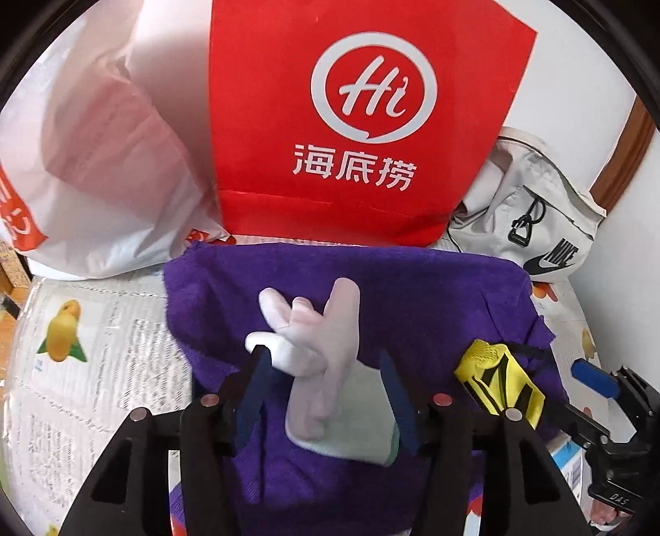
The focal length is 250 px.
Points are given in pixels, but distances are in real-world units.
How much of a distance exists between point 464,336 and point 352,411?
0.466 ft

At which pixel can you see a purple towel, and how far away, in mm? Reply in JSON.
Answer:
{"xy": [413, 289], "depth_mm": 232}

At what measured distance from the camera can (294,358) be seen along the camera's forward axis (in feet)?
0.416

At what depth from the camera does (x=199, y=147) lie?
184 mm

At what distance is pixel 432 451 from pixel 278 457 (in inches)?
4.46

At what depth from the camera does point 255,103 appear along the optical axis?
13.4cm

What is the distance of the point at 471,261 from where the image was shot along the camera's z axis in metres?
0.236

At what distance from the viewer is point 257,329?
0.604ft

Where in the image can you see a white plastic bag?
(95, 165)

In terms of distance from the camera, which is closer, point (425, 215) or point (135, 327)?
point (135, 327)

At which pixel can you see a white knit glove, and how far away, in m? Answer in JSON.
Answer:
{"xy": [326, 371], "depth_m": 0.119}

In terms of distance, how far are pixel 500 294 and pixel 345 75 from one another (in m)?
0.262

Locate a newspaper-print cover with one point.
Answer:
(95, 351)

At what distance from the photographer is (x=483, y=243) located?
25.7 centimetres

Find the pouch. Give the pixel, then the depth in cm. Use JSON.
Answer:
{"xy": [499, 379], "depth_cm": 17.6}

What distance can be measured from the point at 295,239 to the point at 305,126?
0.381 feet

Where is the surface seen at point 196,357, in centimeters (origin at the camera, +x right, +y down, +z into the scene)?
(-7.6, 4.1, 13.1)

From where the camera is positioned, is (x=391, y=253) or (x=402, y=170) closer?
(x=402, y=170)

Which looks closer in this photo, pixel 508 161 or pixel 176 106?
pixel 176 106

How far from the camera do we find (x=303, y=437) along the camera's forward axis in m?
0.130

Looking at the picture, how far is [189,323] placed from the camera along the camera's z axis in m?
0.140

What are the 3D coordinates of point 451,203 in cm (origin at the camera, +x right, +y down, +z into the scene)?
(11.9, -7.8, 21.1)

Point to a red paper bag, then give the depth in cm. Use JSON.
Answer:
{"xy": [363, 116], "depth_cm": 14.4}
